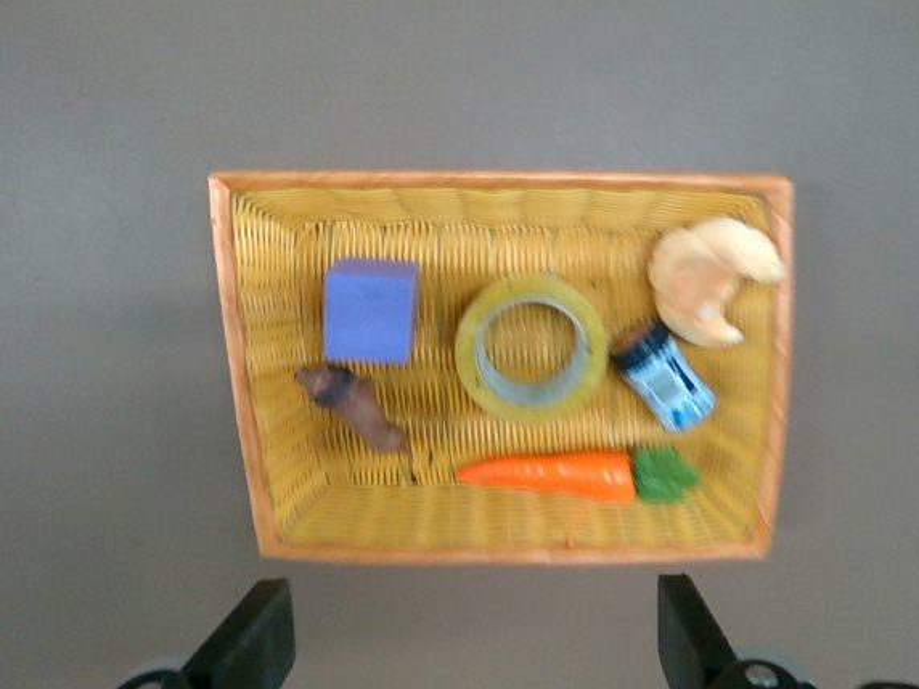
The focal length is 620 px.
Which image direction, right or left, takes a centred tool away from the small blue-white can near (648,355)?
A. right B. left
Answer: B
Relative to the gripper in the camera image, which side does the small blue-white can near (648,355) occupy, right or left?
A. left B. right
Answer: B
